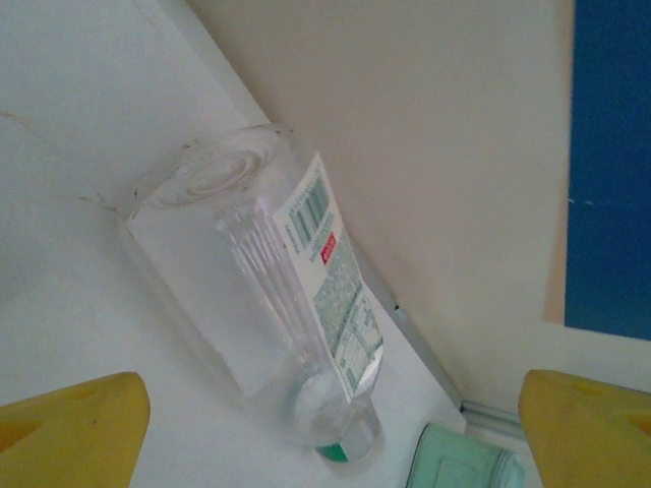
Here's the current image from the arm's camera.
Query: What gripper opening do I need for the bottle at x=240, y=234?
Result: About 2.9 inches
Query: If I'm looking through this camera, how far away is the bottle at x=240, y=234?
Result: About 4.6 inches
